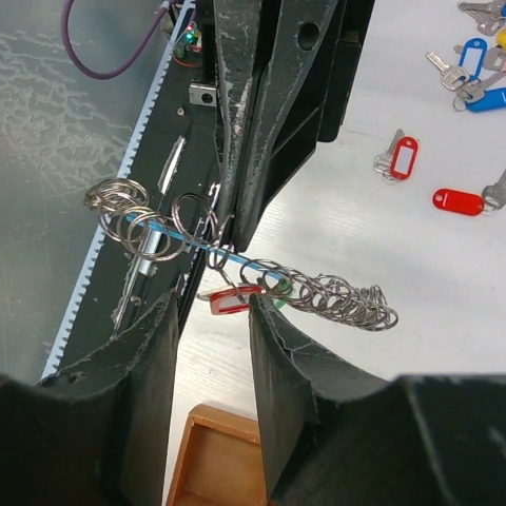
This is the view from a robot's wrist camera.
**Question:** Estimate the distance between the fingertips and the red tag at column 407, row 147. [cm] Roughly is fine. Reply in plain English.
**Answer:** The red tag at column 407, row 147 is located 37 cm from the end effector's fingertips.

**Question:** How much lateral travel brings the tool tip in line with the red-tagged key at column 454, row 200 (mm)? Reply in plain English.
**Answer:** Lining my fingers up with the red-tagged key at column 454, row 200 takes a sideways move of 244 mm to the right.

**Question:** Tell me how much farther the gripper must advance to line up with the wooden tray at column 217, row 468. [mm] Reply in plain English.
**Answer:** Looking down the gripper's axis, the fingertips are behind the wooden tray at column 217, row 468 by 12 mm.

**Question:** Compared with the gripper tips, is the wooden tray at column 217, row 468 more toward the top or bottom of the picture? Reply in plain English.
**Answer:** The wooden tray at column 217, row 468 is nearer the bottom of the picture than the gripper tips.

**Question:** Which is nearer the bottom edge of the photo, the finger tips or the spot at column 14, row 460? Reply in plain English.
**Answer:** The spot at column 14, row 460 is closer to the bottom edge than the finger tips.

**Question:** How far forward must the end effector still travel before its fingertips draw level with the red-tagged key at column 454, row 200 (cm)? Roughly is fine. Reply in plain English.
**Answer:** Depth-wise, along the approach, the red-tagged key at column 454, row 200 lies in front of the fingers by 22 cm.

